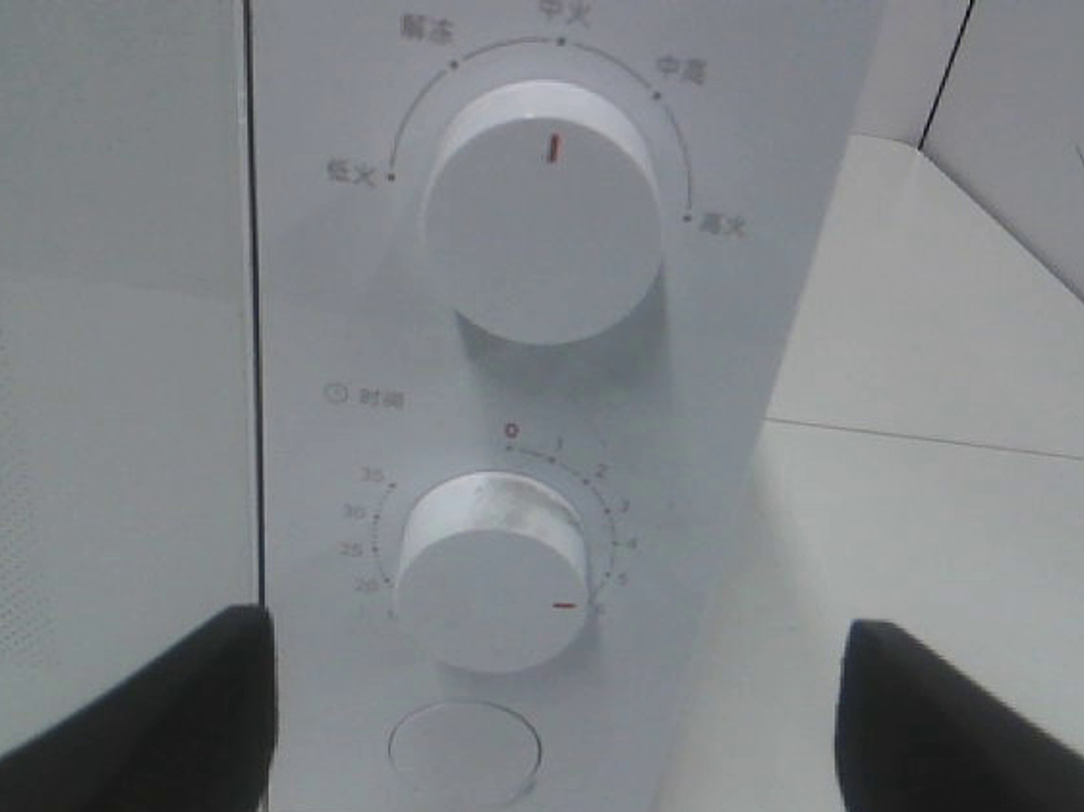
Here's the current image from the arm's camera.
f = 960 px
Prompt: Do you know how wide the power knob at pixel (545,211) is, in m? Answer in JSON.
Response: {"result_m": 0.035}

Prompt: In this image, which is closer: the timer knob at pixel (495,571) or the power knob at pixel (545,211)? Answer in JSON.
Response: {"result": "power knob"}

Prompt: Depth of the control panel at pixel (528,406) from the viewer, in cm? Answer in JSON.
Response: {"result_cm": 17.5}

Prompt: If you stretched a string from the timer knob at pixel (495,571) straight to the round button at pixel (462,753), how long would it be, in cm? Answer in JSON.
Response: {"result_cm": 6.7}

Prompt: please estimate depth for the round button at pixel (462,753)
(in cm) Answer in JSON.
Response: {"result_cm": 22.0}

